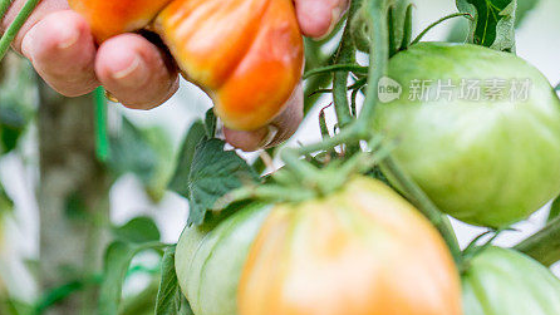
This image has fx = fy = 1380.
> is the large green tomato at column 476, row 129 over 2.9 inches wide
No
> what is distance of the red ripe tomato at column 350, row 296 to the camera
Reply in plain English.
Estimated at 12.9 inches.
